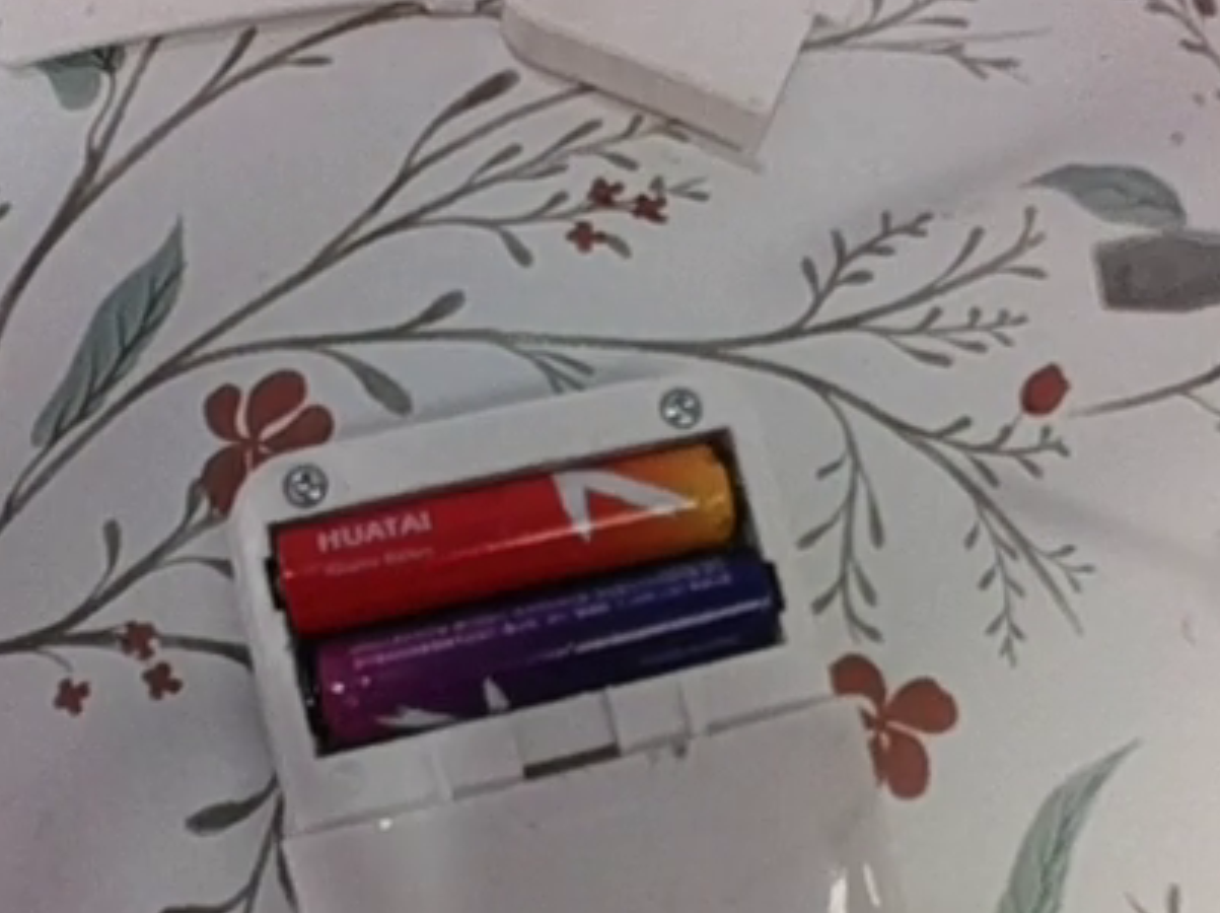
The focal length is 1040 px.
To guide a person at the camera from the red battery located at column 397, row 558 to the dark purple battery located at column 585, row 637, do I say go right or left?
Right
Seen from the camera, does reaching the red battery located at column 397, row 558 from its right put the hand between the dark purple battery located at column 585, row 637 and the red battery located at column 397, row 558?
Yes
